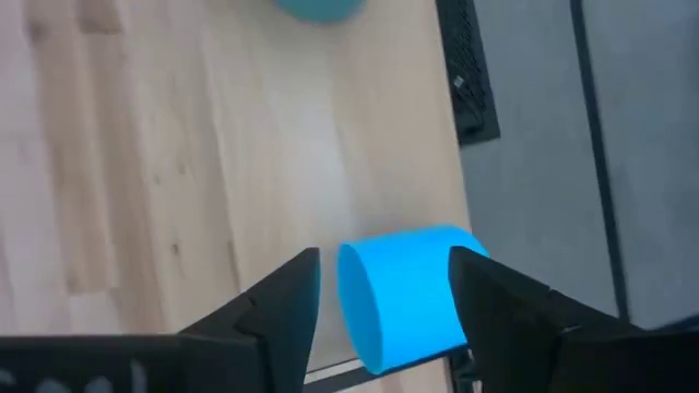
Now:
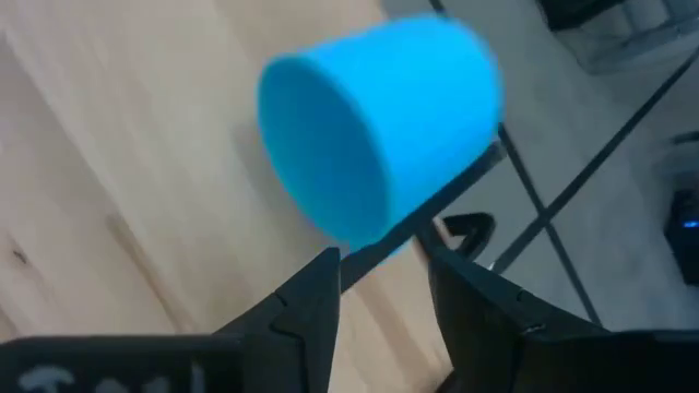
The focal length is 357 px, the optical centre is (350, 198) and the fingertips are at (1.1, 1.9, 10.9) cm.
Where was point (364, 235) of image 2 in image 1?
[372, 364]
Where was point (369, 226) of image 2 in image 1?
[373, 362]
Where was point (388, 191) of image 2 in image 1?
[382, 345]
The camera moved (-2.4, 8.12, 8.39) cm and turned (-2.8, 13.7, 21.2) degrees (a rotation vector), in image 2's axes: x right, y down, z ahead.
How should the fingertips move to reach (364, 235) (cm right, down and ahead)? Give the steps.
Match in image 1: (372, 364)
Lens distortion: small
Without the rotation = (372, 364) rotated by (2.8, -13.7, -21.2) degrees = (343, 340)
Shift in y = 340 - 235 = 105 px
Pixels from centre = 340 - 198 = 142 px
Depth = (focal length * move down - pixels from centre * move ahead) / shift = (357 * 8.12 - 142 * 8.39) / 105 = (2898.84 - 1191.38) / 105 = 1707.46 / 105 = 16.3 cm
Right of the camera = (x - centre x) * depth / focal length = (364 - 350) * 16.3 / 357 = 0.6 cm
Down from the camera = (y - centre y) * depth / focal length = (235 - 198) * 16.3 / 357 = 1.7 cm
From the fingertips = (right, down, depth) - fingertips = (0.6, 1.7, 16.3) - (1.1, 1.9, 10.9) = (-0.5, -0.2, 5.4) cm
Would the fingertips close on that exact spot? no
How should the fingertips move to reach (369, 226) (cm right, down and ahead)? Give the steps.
Match in image 1: (373, 362)
Lens distortion: small
Without the rotation = (373, 362) rotated by (2.8, -13.7, -21.2) degrees = (343, 337)
Shift in y = 337 - 226 = 111 px
Pixels from centre = 337 - 198 = 139 px
Depth = (focal length * move down - pixels from centre * move ahead) / shift = (357 * 8.12 - 139 * 8.39) / 111 = (2898.84 - 1166.21) / 111 = 1732.63 / 111 = 15.6 cm
Right of the camera = (x - centre x) * depth / focal length = (369 - 350) * 15.6 / 357 = 0.8 cm
Down from the camera = (y - centre y) * depth / focal length = (226 - 198) * 15.6 / 357 = 1.2 cm
From the fingertips = (right, down, depth) - fingertips = (0.8, 1.2, 15.6) - (1.1, 1.9, 10.9) = (-0.3, -0.7, 4.7) cm
Would the fingertips close on that exact spot? no
